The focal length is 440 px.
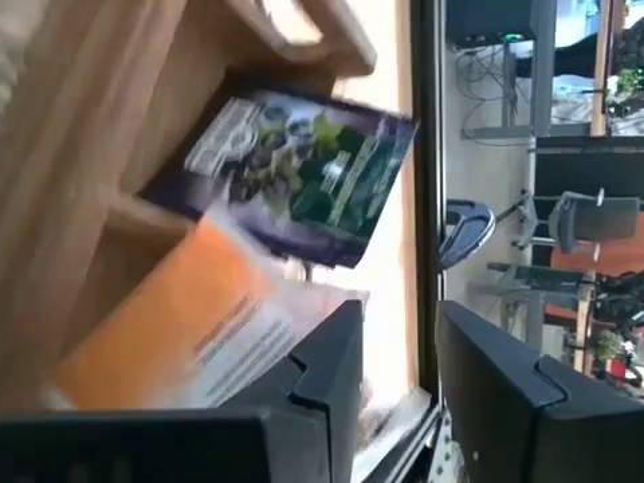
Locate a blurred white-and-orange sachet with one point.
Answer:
(196, 329)

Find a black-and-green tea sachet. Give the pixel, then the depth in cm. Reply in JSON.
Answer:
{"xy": [303, 169], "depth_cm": 14.3}

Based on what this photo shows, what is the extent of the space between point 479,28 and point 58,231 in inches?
111.68

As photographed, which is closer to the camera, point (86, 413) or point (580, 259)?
point (86, 413)

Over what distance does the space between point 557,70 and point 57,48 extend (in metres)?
3.298

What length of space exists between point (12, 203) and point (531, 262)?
435.0cm

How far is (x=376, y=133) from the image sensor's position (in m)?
0.149

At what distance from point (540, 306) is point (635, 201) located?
1271 mm

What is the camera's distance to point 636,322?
283.4cm

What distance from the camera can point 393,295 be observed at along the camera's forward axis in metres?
0.338

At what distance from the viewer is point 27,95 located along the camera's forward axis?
0.128 meters

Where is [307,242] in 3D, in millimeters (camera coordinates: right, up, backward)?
(-4, 0, -132)

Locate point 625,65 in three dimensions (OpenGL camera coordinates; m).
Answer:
(2.091, 1.218, -2.765)

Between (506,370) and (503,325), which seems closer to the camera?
(506,370)

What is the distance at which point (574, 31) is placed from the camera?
269.8 centimetres

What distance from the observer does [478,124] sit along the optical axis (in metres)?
3.124

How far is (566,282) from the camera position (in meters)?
3.246

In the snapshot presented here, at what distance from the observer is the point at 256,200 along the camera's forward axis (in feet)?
0.457

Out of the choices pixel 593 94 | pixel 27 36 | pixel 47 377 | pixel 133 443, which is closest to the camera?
pixel 133 443
